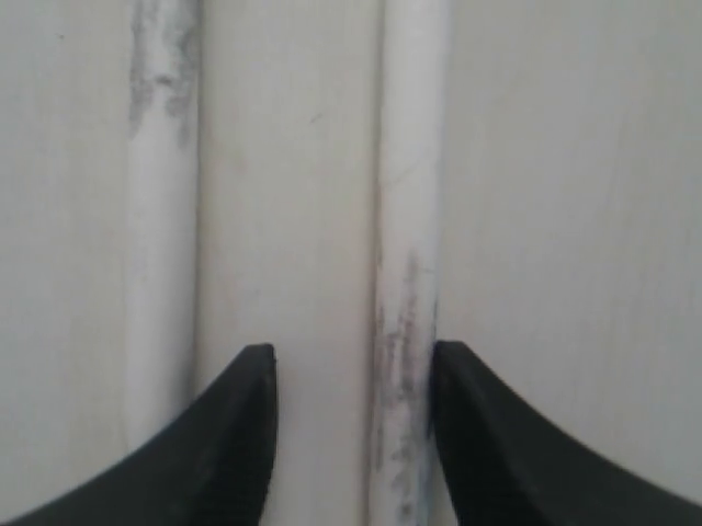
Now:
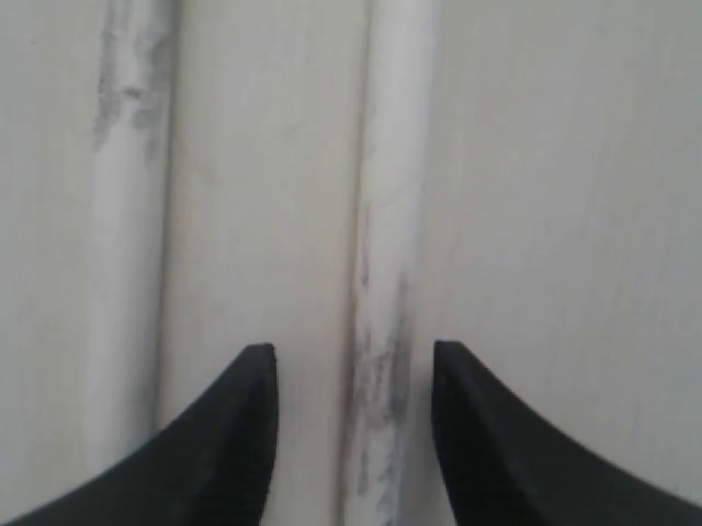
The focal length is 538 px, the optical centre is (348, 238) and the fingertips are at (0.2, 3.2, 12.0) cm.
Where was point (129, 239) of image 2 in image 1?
[165, 224]
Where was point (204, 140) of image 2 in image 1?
[232, 127]
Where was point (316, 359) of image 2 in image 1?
[341, 341]
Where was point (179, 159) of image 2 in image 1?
[208, 145]
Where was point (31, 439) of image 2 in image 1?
[74, 424]
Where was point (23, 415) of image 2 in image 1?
[67, 401]
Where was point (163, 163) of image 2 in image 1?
[195, 149]
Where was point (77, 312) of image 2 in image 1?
[116, 299]
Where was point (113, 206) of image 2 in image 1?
[148, 192]
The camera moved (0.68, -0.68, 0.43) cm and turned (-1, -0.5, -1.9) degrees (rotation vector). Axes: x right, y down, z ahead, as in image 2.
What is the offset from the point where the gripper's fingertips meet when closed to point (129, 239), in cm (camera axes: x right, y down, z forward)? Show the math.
Same point in image 1: (165, 224)
Lens distortion: small
With the camera's turn undone = (165, 224) rotated by (1, 0.5, 1.9) degrees = (171, 209)
Parallax in x = 171 - 129 = 42 px
Pixels from centre = 171 - 348 = -177 px
Depth = (focal length × move right - pixels from centre × move ahead) / parallax = (538 × 0.68 - (-177) × 0.43) / 42 = (365.84 - (-76.11)) / 42 = 441.95 / 42 = 10.5 cm
Right of the camera = (x - centre x) × depth / focal length = (129 - 348) × 10.5 / 538 = -4.3 cm
Down from the camera = (y - centre y) × depth / focal length = (239 - 238) × 10.5 / 538 = 0.0 cm
From the fingertips = (right, down, depth) - fingertips = (-4.3, 0.0, 10.5) - (0.2, 3.2, 12.0) = (-4.5, -3.2, -1.5) cm
Between the fingers? no
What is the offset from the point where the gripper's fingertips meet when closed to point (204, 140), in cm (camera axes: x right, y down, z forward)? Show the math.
Same point in image 1: (232, 127)
Lens distortion: small
With the camera's turn undone = (232, 127) rotated by (1, 0.5, 1.9) degrees = (240, 114)
Parallax in x = 240 - 204 = 36 px
Pixels from centre = 240 - 348 = -108 px
Depth = (focal length × move right - pixels from centre × move ahead) / parallax = (538 × 0.68 - (-108) × 0.43) / 36 = (365.84 - (-46.44)) / 36 = 412.28 / 36 = 11.5 cm
Right of the camera = (x - centre x) × depth / focal length = (204 - 348) × 11.5 / 538 = -3.1 cm
Down from the camera = (y - centre y) × depth / focal length = (140 - 238) × 11.5 / 538 = -2.1 cm
From the fingertips = (right, down, depth) - fingertips = (-3.1, -2.1, 11.5) - (0.2, 3.2, 12.0) = (-3.3, -5.3, -0.5) cm
Between the fingers? no
